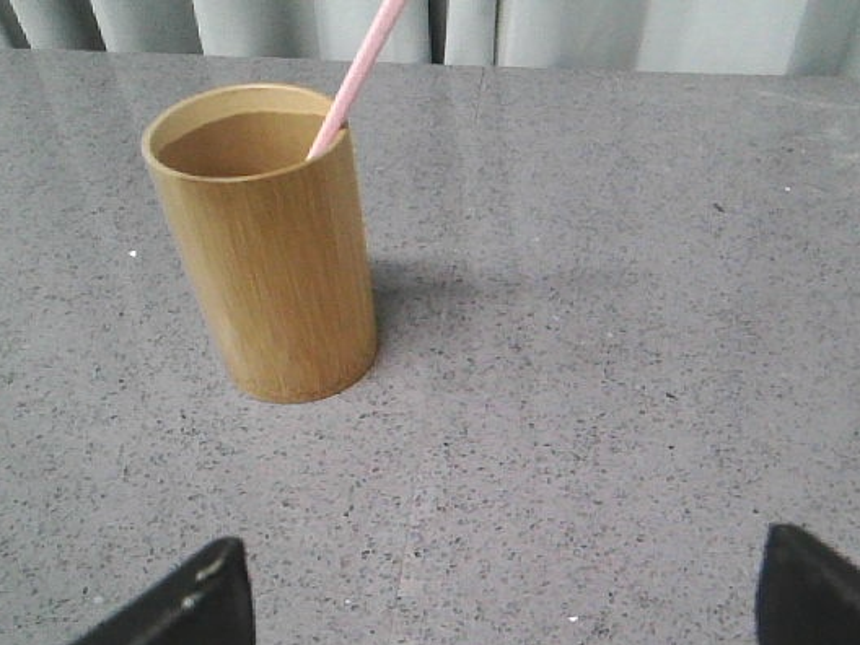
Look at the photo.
After going 20 in forward, am I still short of the bamboo holder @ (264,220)? Return a boolean.
Answer: false
alignment move for the bamboo holder?
Answer: 3.9 in to the left, then 0.6 in up
